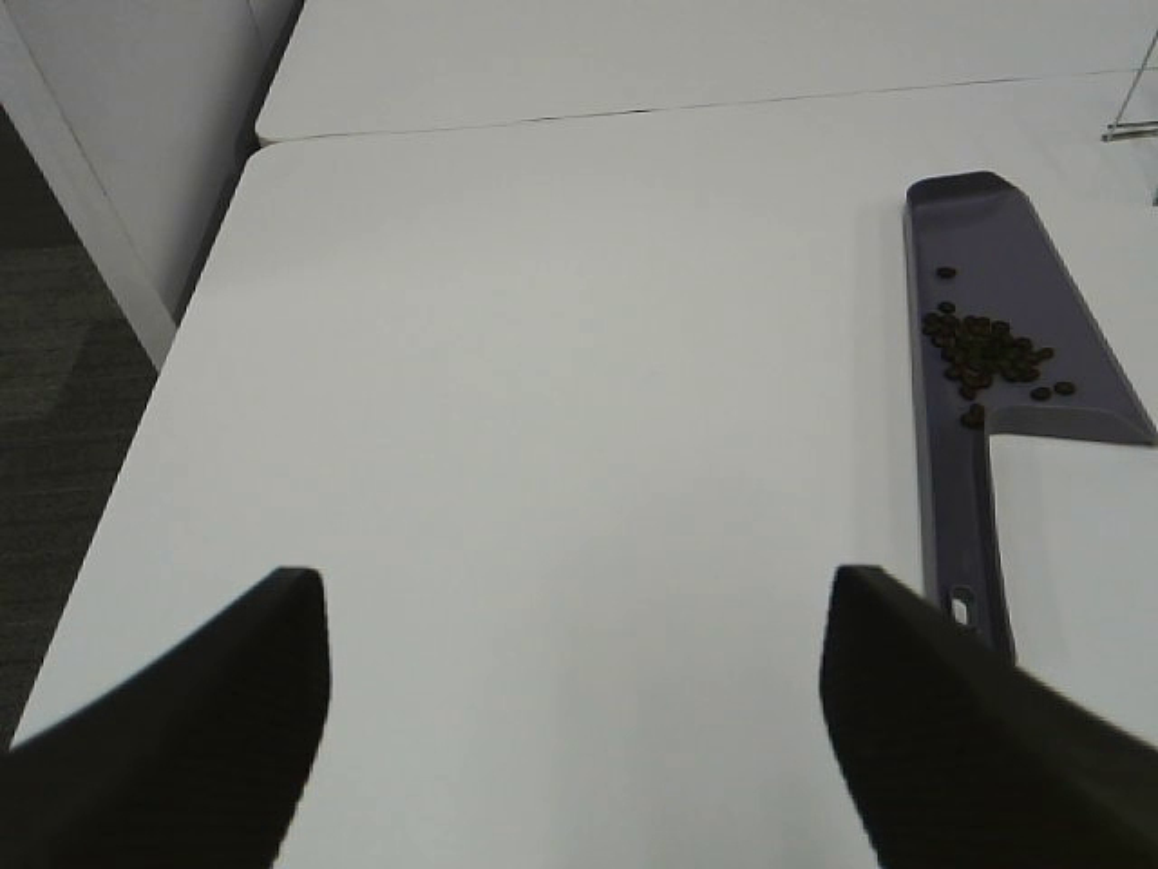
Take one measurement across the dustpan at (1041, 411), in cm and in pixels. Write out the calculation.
True size ≈ 11.7 cm
Edge pixels: (916, 418), (1142, 406)
Size in the image = √((1142 − 916)² + (418 − 406)²) = 226 px
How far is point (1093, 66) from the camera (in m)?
0.67
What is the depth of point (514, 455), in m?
0.47
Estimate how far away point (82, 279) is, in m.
1.55
